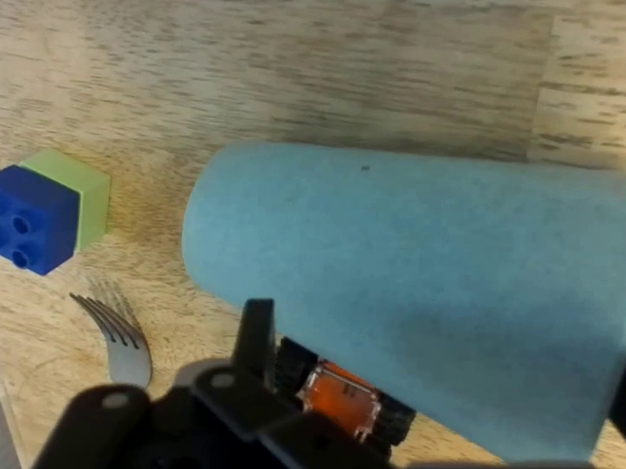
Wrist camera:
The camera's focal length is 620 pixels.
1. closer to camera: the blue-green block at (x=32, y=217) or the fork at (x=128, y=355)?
the blue-green block
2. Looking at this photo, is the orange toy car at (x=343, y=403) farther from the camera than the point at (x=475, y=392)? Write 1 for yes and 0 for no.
1
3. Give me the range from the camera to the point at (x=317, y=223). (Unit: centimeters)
16.7 centimeters
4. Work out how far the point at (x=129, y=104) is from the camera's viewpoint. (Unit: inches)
9.5 inches
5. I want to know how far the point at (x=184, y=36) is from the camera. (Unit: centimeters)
22.1 centimeters
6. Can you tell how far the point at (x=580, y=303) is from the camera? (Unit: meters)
0.127 meters
